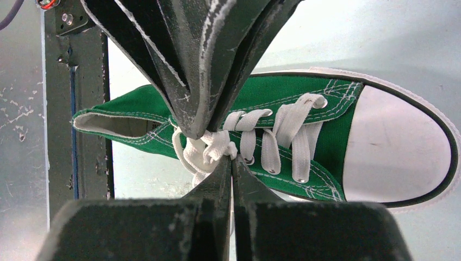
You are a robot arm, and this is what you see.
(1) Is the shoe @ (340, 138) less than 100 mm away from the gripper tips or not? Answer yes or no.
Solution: Yes.
